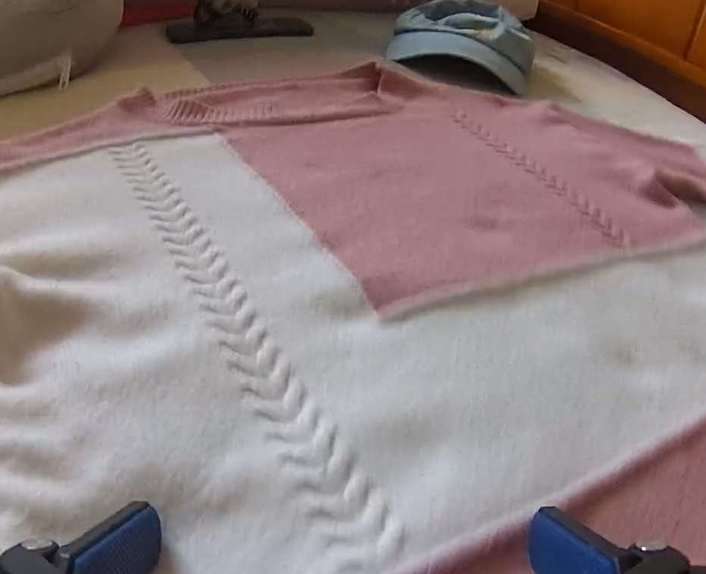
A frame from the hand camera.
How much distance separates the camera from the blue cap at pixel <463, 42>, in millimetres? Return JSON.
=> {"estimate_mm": 548}
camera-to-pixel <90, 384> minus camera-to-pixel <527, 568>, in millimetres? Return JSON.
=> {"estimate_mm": 32}
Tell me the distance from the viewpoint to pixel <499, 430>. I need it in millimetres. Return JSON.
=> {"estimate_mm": 180}
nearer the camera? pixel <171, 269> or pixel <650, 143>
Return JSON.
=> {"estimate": "pixel <171, 269>"}
